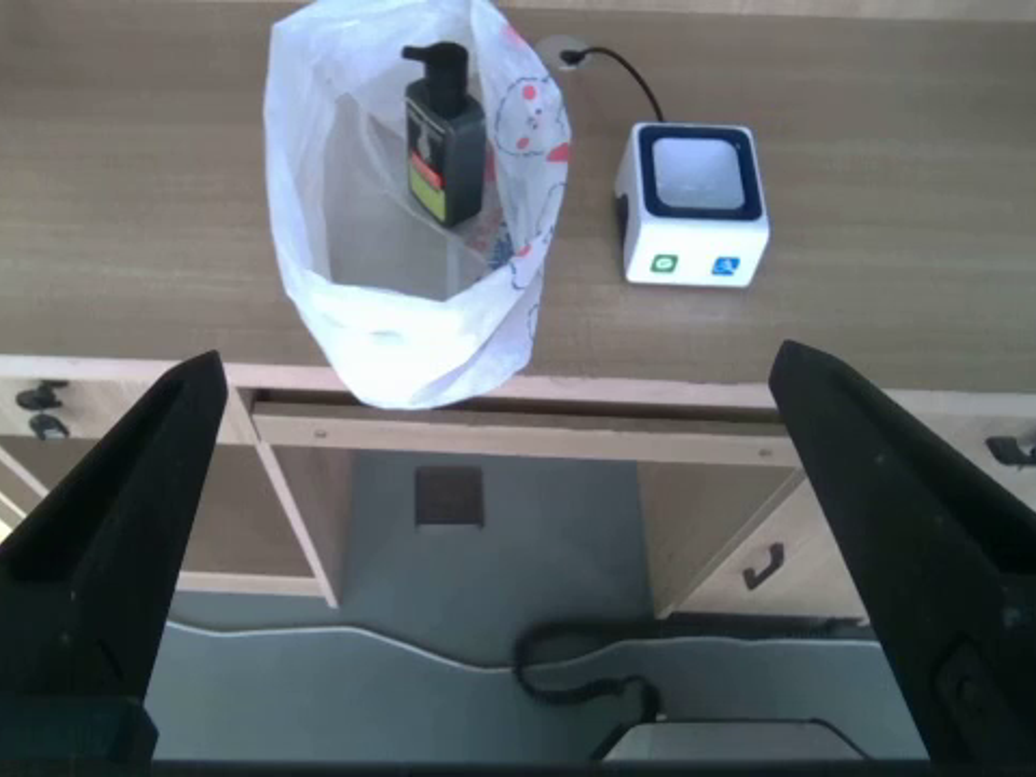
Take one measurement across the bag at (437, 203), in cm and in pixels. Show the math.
Real size ≈ 19.2 cm
Edges: (270, 203), (560, 203)
Apparent size = 560 - 270 = 290 px
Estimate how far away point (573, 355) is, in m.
0.52
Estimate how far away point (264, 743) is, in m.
1.04
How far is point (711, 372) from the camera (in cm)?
50.9
